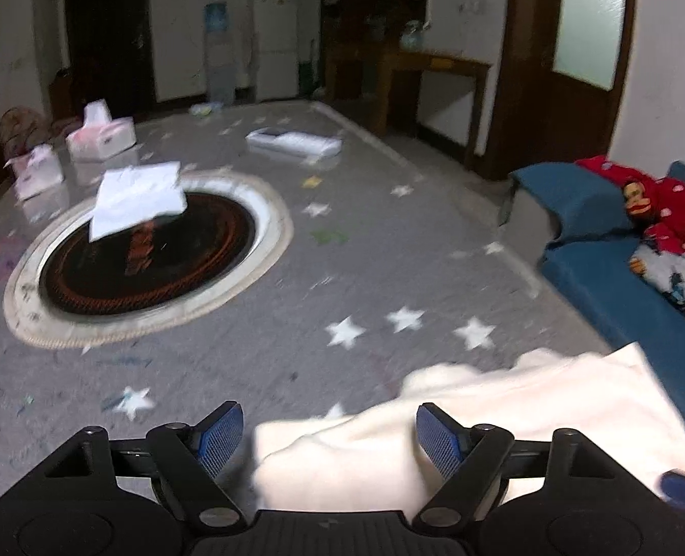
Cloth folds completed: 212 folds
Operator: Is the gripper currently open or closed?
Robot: The gripper is open.
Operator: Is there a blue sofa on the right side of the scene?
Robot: Yes, a blue sofa is visible on the right side.
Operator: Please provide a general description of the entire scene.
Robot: The scene shows an indoor room with a large grey surface decorated with star shapes, on which there are a round black panel, tissue boxes and a pale cloth. Seating with a red patterned item on it stands to the right. A wooden table and doors are visible in the background.
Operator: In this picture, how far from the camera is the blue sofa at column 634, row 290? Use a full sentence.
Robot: The blue sofa at column 634, row 290 is at a depth of 0.840 meters.
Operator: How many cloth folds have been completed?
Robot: A total of 212 folds have been completed.
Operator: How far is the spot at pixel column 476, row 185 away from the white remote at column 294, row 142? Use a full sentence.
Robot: A straight line from the spot at pixel column 476, row 185 to the white remote at column 294, row 142 would be 1.960 meters long.
